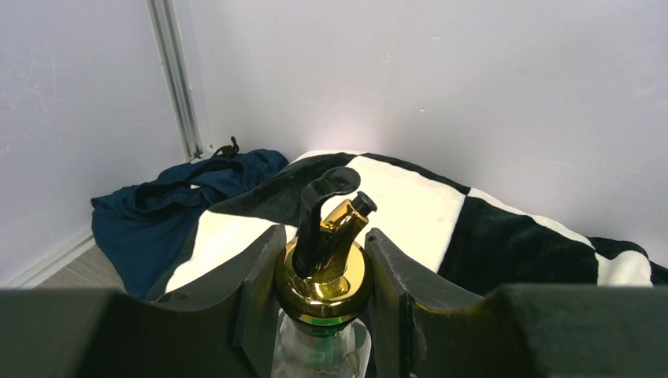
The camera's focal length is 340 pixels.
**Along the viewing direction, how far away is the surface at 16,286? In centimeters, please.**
Roughly 51.9 centimeters

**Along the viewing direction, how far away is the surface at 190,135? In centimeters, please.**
Roughly 76.8 centimeters

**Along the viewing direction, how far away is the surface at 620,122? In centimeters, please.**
Roughly 39.4 centimeters

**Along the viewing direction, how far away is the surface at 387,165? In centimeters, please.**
Roughly 44.6 centimeters

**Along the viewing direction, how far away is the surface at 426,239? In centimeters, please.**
Roughly 34.8 centimeters

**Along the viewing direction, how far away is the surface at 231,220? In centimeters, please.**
Roughly 42.5 centimeters

